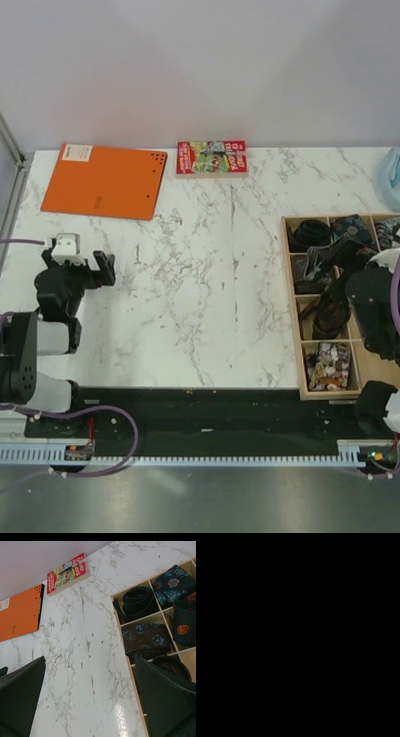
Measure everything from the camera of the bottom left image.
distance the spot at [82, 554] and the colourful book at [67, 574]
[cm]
11 centimeters
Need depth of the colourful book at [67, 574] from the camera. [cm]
66 centimeters
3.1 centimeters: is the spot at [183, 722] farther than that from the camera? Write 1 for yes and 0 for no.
1
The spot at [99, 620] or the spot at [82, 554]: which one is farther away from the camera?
The spot at [82, 554]
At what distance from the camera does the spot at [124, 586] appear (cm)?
53 centimeters
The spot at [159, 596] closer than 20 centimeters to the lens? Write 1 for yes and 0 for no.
0
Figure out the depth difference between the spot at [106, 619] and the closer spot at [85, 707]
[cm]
7 centimeters
